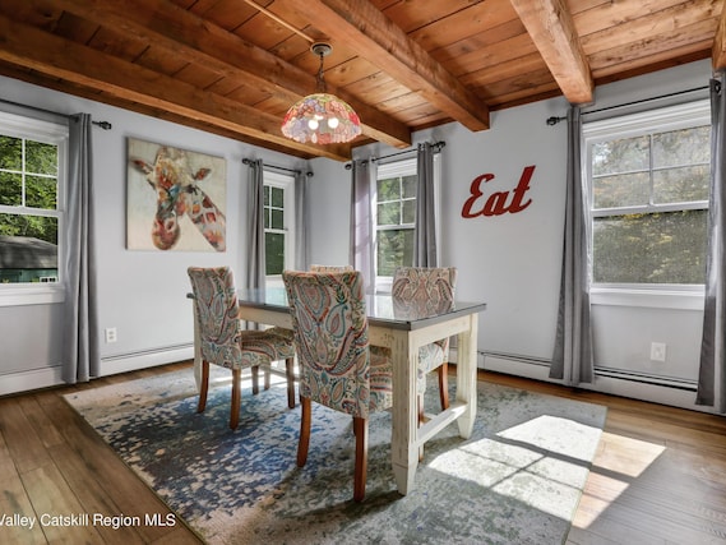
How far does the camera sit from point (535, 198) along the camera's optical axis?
133 inches

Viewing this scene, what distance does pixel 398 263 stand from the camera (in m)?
4.27

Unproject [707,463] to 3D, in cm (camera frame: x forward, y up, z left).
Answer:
(198, -95, -171)

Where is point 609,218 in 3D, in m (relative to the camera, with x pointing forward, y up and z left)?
(3.12, 0.42, -1.94)

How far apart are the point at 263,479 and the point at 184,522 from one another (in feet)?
1.25

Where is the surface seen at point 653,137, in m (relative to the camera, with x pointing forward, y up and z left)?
(2.95, 1.01, -2.16)

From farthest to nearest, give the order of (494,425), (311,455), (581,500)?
1. (494,425)
2. (311,455)
3. (581,500)

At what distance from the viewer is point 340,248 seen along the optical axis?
4753 mm

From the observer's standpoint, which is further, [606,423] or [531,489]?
[606,423]

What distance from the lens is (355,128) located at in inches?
88.8

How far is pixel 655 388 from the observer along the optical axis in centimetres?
286

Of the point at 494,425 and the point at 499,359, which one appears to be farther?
the point at 499,359

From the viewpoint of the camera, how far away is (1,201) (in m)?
2.77

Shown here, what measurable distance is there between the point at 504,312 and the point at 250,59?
288 centimetres

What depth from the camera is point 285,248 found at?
487 cm

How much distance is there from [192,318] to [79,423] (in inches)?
65.5

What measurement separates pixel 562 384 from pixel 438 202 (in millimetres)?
1959

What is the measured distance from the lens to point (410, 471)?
5.46ft

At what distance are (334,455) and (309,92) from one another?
8.21ft

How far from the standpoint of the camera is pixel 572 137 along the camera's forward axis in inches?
122

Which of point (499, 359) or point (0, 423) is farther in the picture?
point (499, 359)

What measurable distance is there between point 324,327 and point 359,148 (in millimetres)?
3383

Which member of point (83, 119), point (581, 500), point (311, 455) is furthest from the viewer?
point (83, 119)
